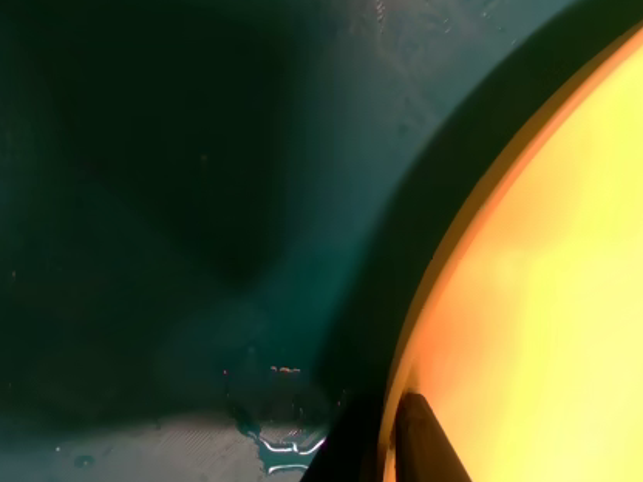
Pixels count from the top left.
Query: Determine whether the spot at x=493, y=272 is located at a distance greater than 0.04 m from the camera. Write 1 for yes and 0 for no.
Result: 1
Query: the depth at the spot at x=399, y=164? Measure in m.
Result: 0.080
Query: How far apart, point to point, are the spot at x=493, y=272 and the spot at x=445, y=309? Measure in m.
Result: 0.011
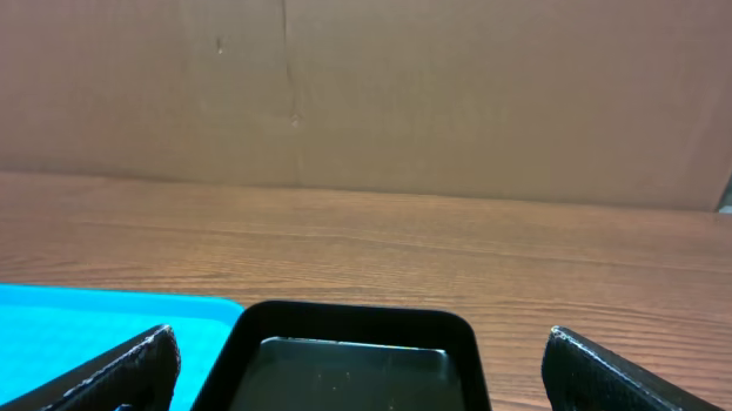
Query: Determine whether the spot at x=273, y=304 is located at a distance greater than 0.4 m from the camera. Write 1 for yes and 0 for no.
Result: 0
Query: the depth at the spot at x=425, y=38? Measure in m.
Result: 0.534
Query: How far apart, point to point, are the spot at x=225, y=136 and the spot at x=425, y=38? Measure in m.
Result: 0.353
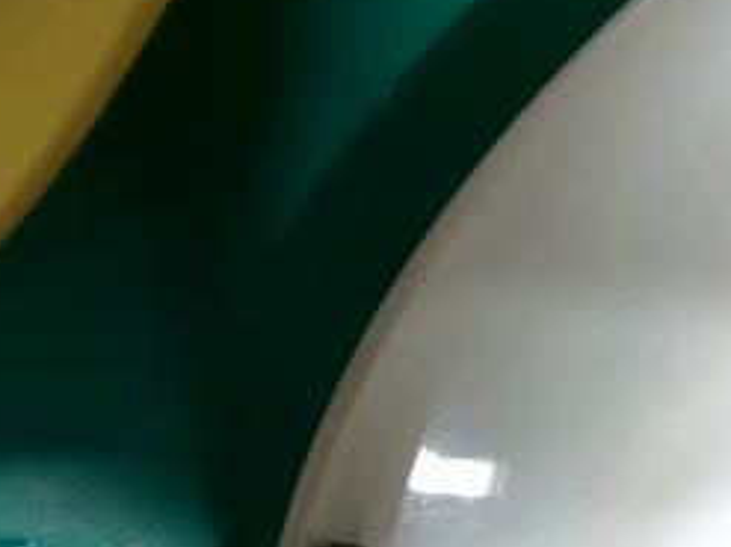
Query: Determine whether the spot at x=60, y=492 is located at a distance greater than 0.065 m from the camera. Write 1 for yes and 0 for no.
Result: 1
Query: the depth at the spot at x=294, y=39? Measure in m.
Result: 0.078
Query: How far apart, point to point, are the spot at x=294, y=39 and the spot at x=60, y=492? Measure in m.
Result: 0.050
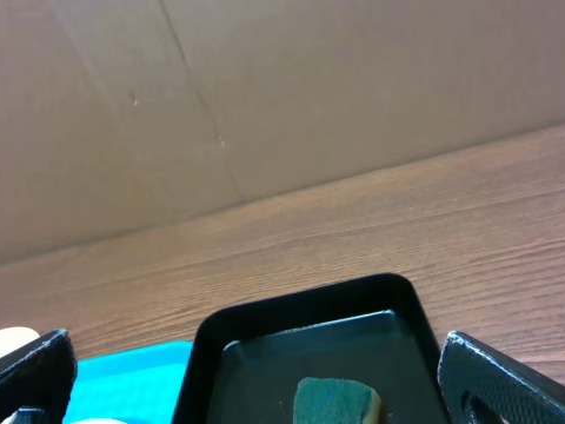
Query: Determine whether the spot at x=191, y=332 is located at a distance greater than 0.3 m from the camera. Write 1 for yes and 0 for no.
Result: 1
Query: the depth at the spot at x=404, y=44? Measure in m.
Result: 0.518
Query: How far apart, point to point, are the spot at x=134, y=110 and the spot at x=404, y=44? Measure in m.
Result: 0.405
